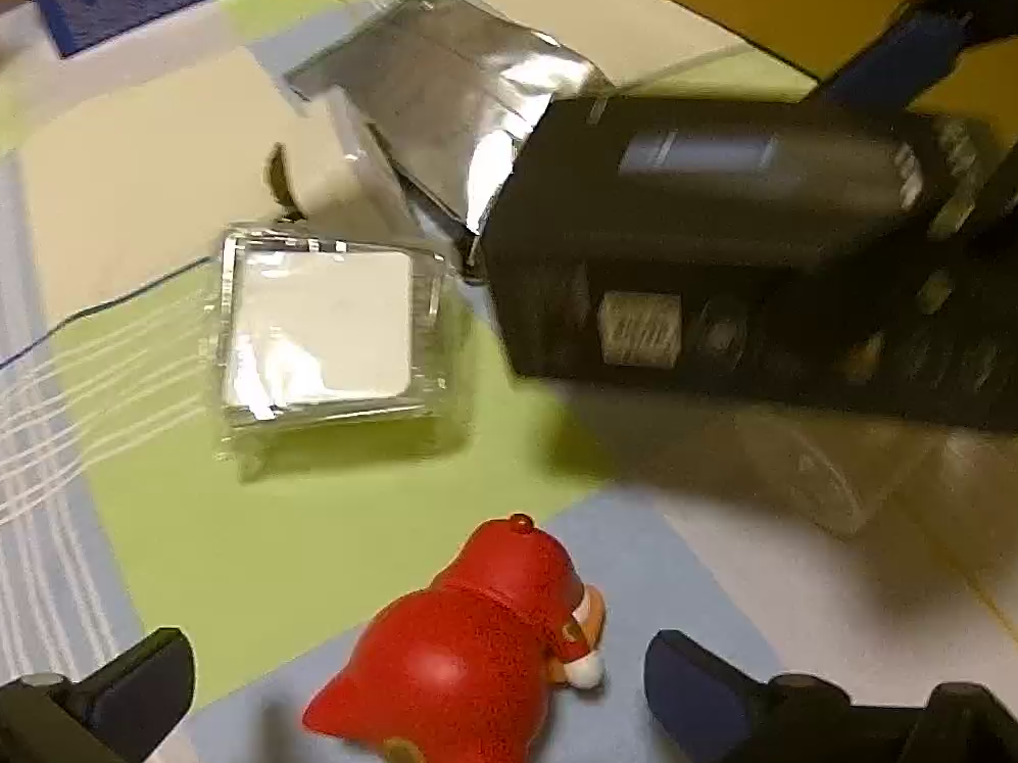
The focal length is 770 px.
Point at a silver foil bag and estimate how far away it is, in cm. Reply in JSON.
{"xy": [449, 81], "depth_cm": 27.5}
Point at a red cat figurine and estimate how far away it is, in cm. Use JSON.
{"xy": [449, 675], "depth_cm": 15.6}
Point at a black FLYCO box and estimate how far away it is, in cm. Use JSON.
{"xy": [738, 251], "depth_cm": 13.5}
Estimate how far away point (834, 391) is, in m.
0.142
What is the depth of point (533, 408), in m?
0.242
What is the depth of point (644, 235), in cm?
14.5
